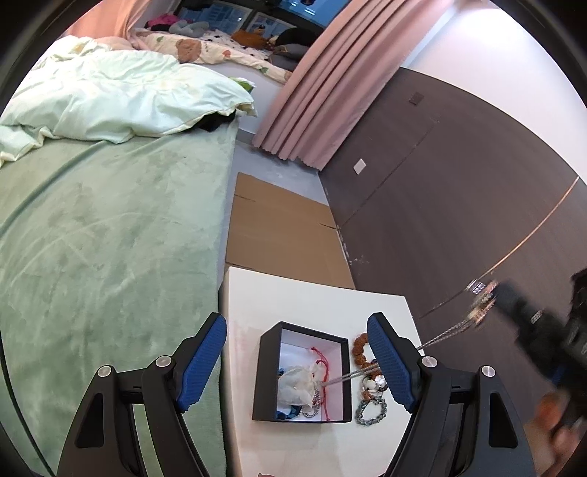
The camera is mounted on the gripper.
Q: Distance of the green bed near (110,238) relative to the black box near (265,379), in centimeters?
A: 27.8 centimeters
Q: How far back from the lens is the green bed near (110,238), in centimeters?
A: 23.9 centimeters
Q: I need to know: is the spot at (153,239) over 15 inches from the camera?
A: No
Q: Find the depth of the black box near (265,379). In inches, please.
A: 8.7 inches
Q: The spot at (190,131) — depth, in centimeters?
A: 50.1 centimeters
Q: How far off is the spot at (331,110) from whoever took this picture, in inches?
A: 51.9 inches
